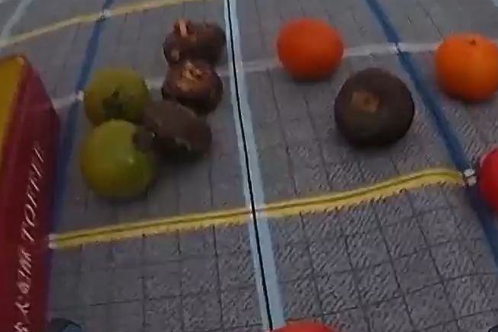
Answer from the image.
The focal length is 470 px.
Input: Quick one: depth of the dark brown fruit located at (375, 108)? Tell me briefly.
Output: Roughly 234 millimetres.
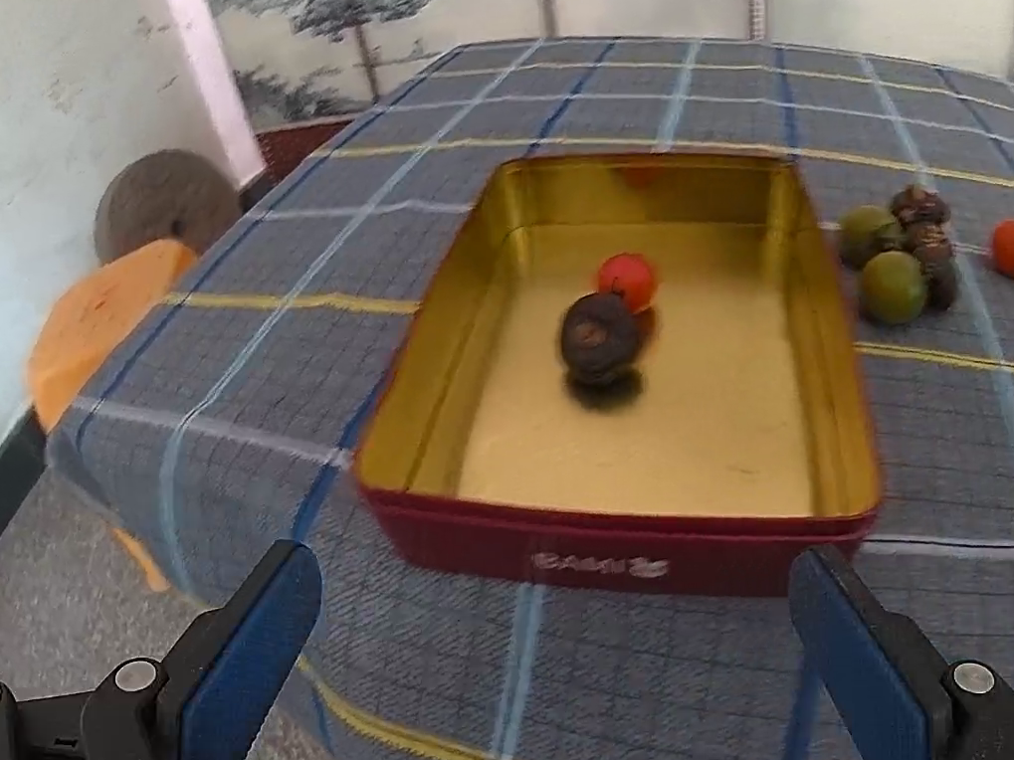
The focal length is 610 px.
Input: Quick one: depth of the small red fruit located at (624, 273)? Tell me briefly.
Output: Roughly 292 millimetres.
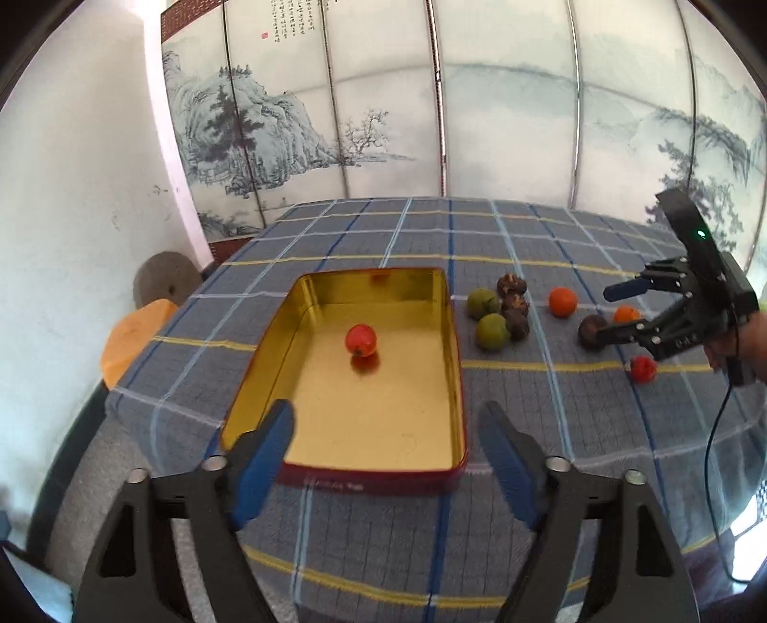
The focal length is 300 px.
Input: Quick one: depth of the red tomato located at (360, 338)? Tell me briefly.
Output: Roughly 289 millimetres.
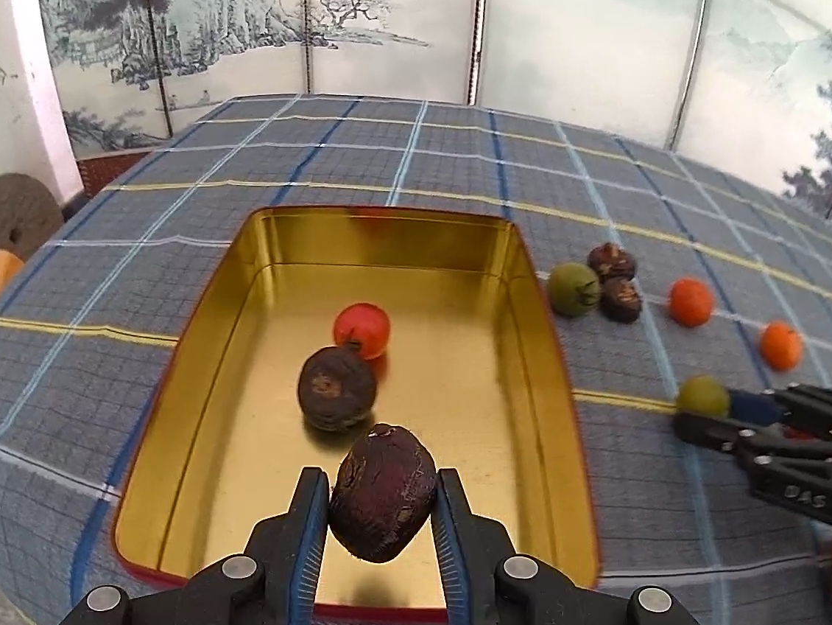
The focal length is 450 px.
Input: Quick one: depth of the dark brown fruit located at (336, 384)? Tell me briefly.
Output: Roughly 215 millimetres.
